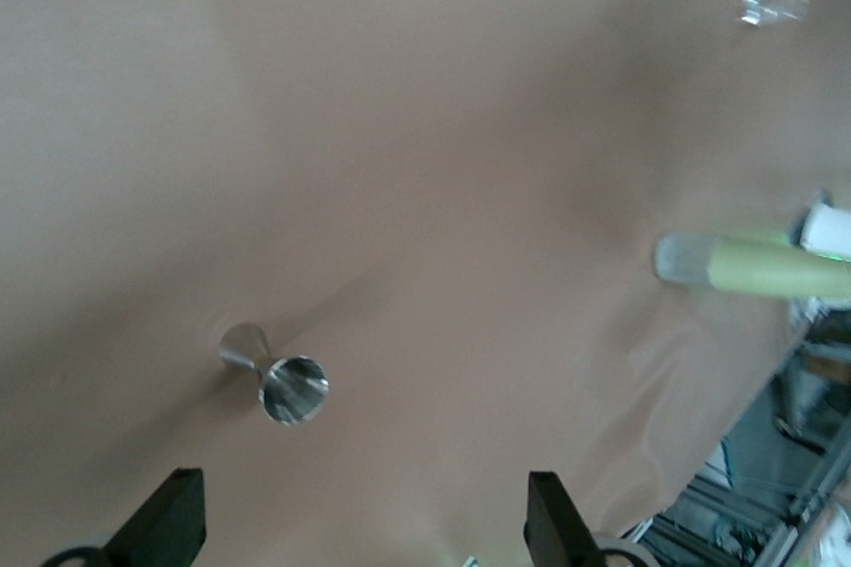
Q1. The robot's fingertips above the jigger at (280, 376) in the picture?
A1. no

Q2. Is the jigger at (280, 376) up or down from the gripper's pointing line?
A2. down

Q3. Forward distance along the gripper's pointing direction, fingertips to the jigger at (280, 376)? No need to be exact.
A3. 0.21 meters

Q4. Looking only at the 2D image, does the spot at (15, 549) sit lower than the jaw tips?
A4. yes

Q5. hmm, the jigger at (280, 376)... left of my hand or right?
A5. left

